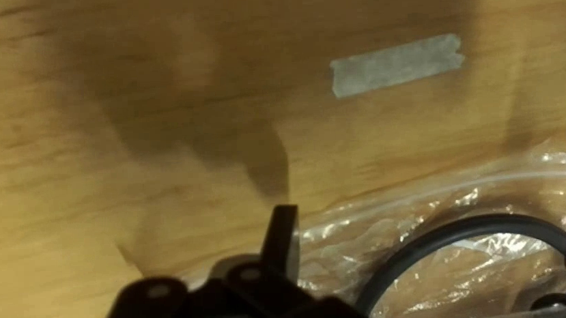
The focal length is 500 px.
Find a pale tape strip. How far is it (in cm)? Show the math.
Location: (398, 65)
Edge pixels: (332, 80), (459, 50)
Apparent size = sqrt((459 - 332)^2 + (80 - 50)^2) = 130 px
Physical size ≈ 3.9 cm
Depth = focal length * physical size / apparent size = 500 * 3.9 / 130 = 15.0 cm
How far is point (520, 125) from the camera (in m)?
0.176
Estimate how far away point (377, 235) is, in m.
0.197
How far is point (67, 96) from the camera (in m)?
0.130
